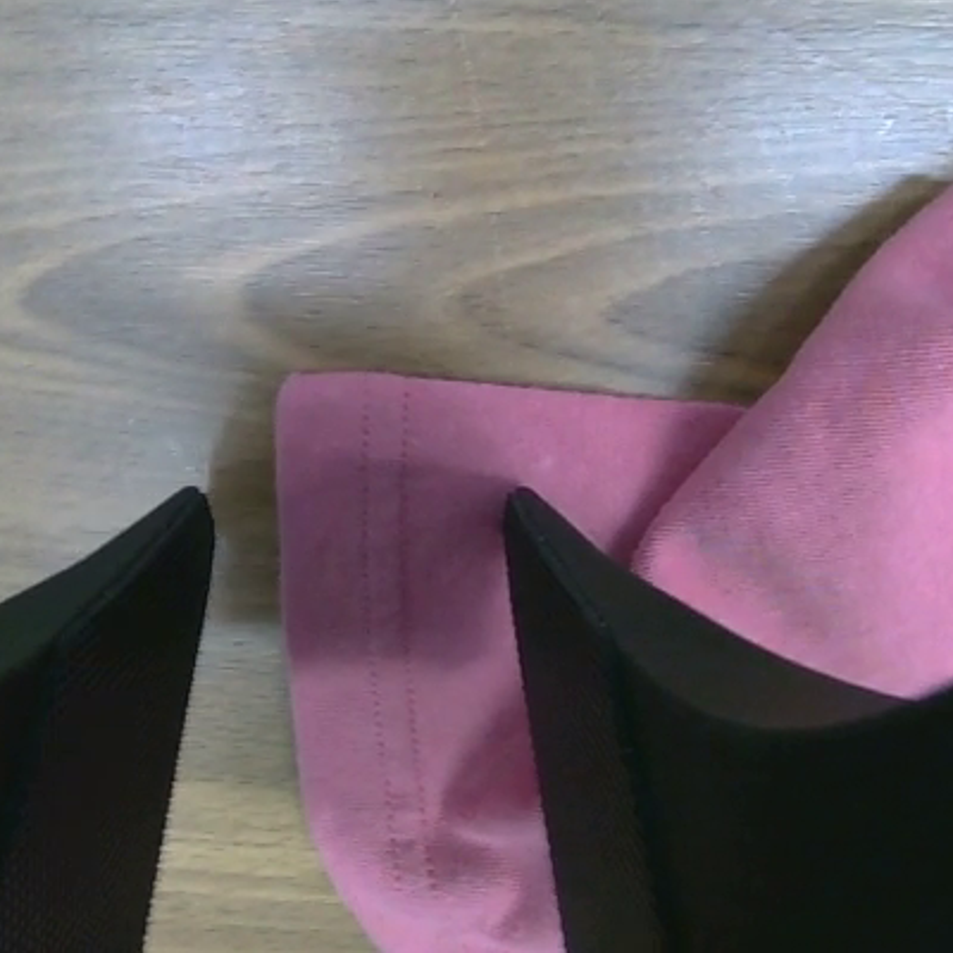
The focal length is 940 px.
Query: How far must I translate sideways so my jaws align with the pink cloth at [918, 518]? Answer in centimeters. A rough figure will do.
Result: right by 8 centimetres
